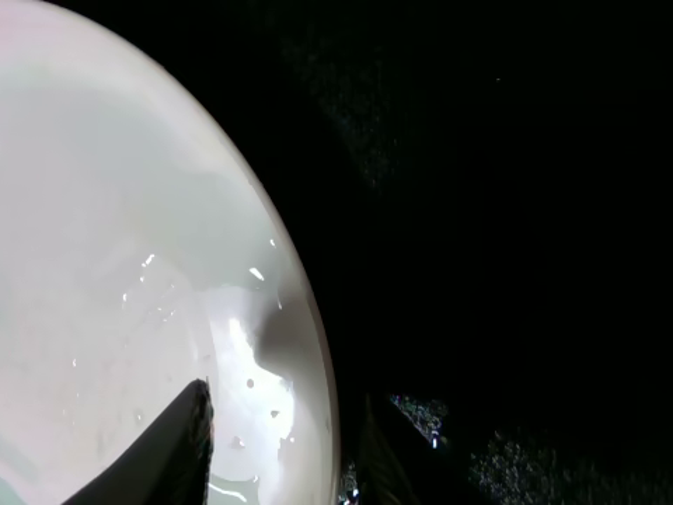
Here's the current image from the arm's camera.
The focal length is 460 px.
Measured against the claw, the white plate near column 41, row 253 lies left.
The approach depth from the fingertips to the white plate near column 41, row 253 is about 4.1 cm.
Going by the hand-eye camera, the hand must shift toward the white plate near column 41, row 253 up.
